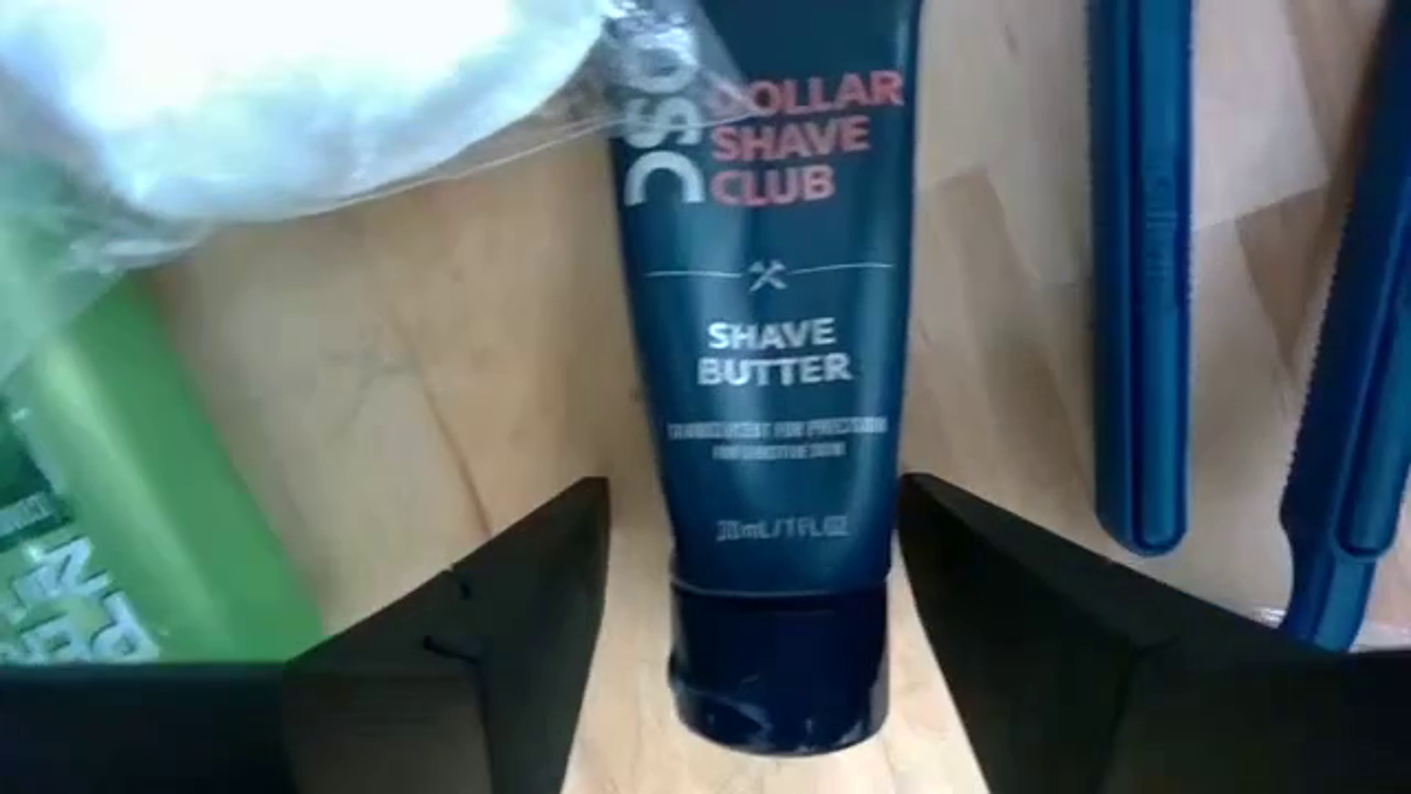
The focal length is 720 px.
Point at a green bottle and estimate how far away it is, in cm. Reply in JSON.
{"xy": [148, 576], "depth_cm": 9.0}
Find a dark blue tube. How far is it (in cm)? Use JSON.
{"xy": [766, 197], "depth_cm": 8.1}
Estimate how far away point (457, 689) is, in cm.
5.5
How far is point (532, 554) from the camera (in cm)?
7.8
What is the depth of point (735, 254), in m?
0.082
